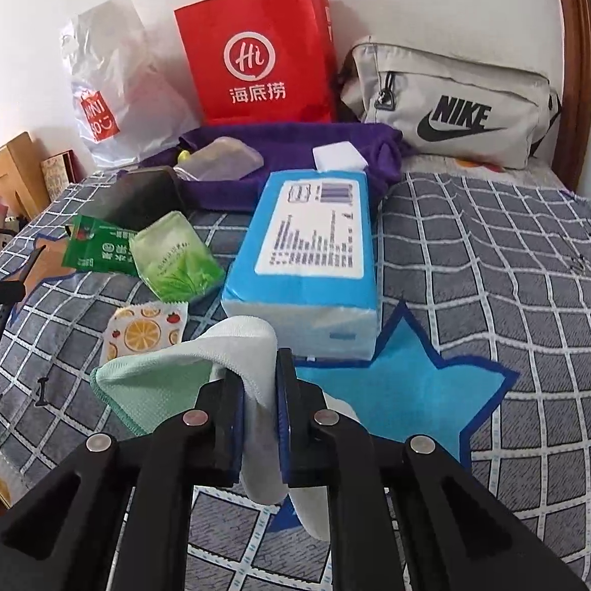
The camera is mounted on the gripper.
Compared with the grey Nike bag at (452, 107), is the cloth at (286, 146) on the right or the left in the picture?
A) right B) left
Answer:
B) left
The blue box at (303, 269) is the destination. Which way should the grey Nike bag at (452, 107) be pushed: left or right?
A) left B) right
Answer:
A) left
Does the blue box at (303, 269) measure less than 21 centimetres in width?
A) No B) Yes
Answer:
B) Yes
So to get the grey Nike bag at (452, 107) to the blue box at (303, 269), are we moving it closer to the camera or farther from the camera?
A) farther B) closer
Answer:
B) closer
